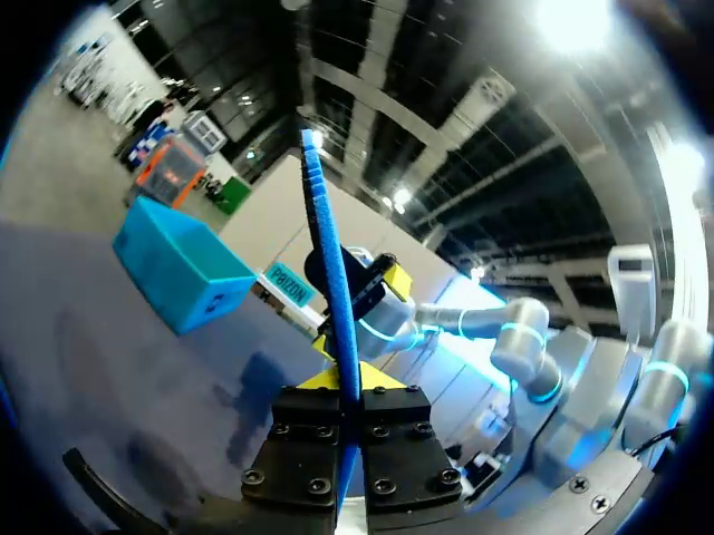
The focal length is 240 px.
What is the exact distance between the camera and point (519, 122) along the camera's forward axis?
266.2 centimetres

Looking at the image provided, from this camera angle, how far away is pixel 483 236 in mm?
5955

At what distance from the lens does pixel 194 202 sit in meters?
4.821

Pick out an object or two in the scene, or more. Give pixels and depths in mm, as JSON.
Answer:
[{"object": "insole", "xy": [334, 289], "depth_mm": 85}]

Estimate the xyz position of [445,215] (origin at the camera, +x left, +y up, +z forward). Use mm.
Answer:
(-2637, 1670, 6384)

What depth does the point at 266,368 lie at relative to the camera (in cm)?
54.9

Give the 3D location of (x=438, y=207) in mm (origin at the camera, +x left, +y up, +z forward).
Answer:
(-2436, 1893, 6377)

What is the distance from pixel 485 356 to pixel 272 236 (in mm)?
2458

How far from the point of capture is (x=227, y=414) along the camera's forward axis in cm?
30.2

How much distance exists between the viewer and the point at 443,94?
11.000 ft

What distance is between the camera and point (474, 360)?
1.734 metres

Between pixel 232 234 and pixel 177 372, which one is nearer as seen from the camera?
pixel 177 372

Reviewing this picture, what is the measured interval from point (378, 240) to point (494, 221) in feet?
14.466

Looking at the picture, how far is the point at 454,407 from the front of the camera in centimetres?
224.9

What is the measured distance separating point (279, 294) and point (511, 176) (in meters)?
4.804

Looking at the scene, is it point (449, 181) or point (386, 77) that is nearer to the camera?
point (386, 77)

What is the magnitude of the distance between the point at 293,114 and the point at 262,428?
339.45 inches

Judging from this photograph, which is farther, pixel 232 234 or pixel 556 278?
pixel 556 278
